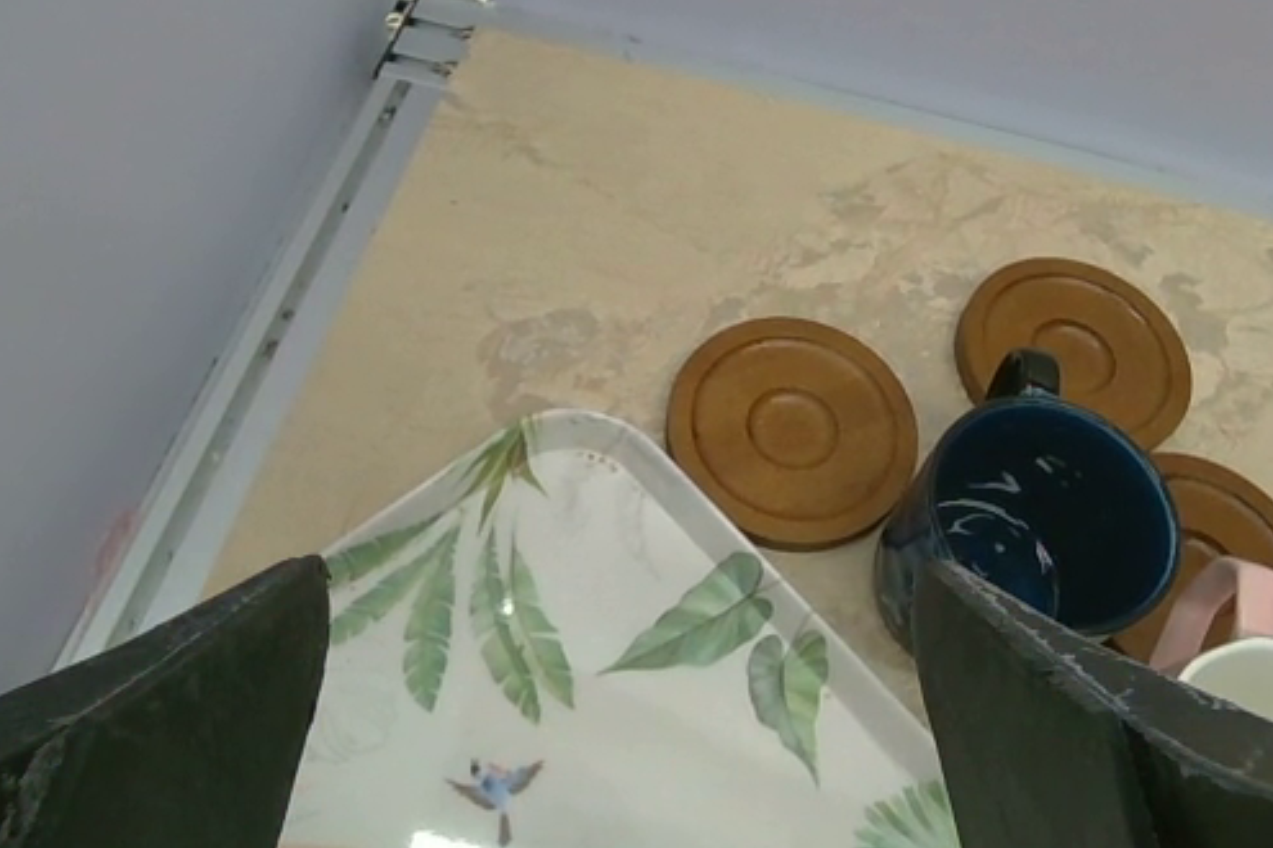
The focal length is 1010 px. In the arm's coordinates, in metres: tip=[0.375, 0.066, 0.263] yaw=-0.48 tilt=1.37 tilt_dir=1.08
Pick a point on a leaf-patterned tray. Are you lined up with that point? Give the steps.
Leaf-patterned tray: at (600, 761)
Where the gripper would land if lowered straight down: (588, 822)
Gap right in the image: about 0.004 m
Gap up in the image: about 0.021 m
Image right, in the arm's axes = (cos(yaw), sin(yaw)) = (cos(-0.48), sin(-0.48)) = (0.887, -0.462)
Image up, in the arm's axes = (-sin(yaw), cos(yaw)) = (0.462, 0.887)
Move = gap right * image right + gap up * image up = 0.004 * (0.887, -0.462) + 0.021 * (0.462, 0.887) = (0.013, 0.017) m
New position = tip + move = (0.375, 0.066) + (0.013, 0.017) = (0.388, 0.083) m
Length of the move = sqrt(0.013^2 + 0.017^2) = 0.021 m
Lined up (within 0.02 m)? 0.021 >= 0.02, so no
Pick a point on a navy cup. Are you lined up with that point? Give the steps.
Navy cup: at (1035, 497)
Where the gripper would land if lowered straight down: (588, 822)
Gap right in the image: about 0.168 m
Gap up in the image: about 0.115 m
Image right, in the arm's axes = (cos(yaw), sin(yaw)) = (cos(-0.48), sin(-0.48)) = (0.887, -0.462)
Image up, in the arm's axes = (-sin(yaw), cos(yaw)) = (0.462, 0.887)
Move = gap right * image right + gap up * image up = 0.168 * (0.887, -0.462) + 0.115 * (0.462, 0.887) = (0.202, 0.024) m
New position = tip + move = (0.375, 0.066) + (0.202, 0.024) = (0.577, 0.090) m
Length of the move = sqrt(0.202^2 + 0.024^2) = 0.203 m
Lined up (within 0.02 m)? 0.203 >= 0.02, so no
